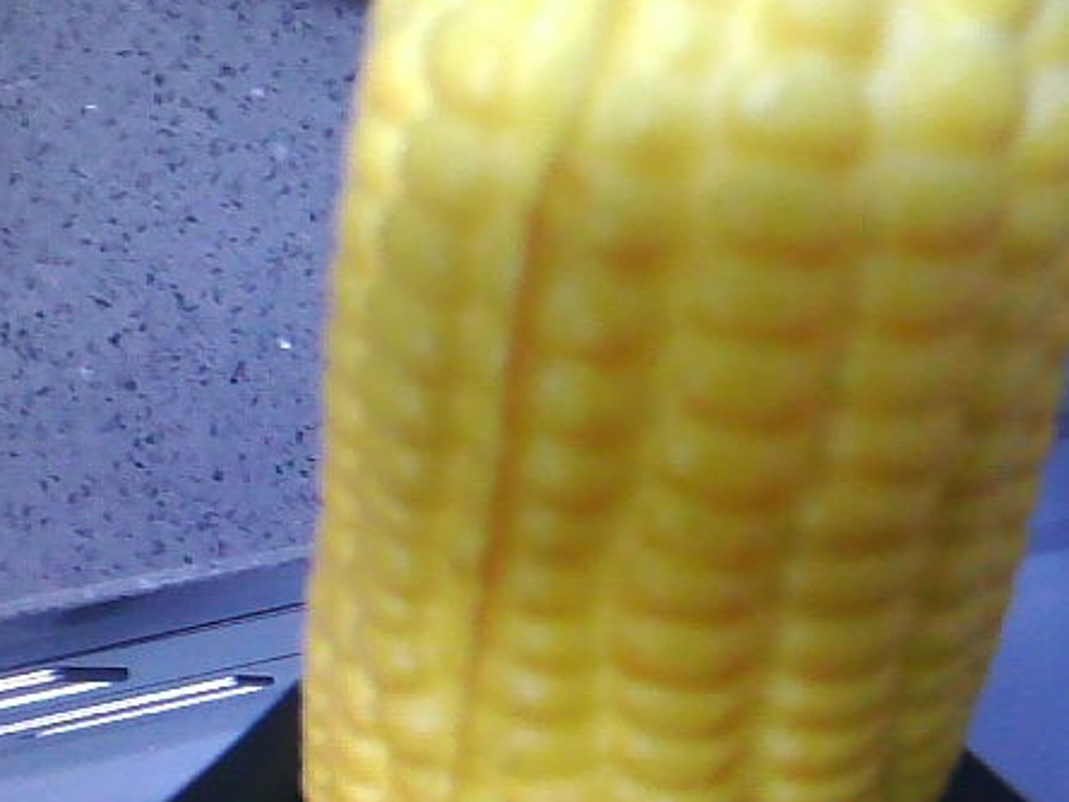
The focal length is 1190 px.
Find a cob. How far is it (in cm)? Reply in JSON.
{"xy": [729, 193], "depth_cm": 6.2}
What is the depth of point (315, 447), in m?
0.245
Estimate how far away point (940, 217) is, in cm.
6.3
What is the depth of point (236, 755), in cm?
9.1
